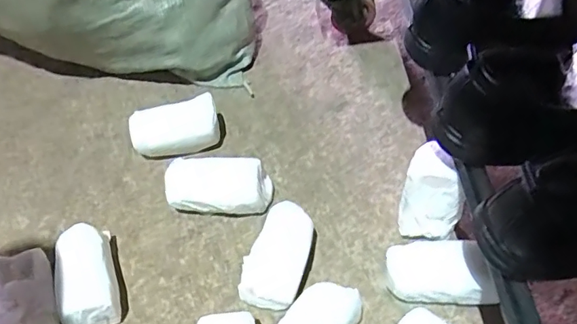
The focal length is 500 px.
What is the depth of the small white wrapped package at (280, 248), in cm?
54.8
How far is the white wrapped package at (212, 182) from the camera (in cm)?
59.5
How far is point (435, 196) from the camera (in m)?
0.512
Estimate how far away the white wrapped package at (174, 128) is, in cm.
64.2
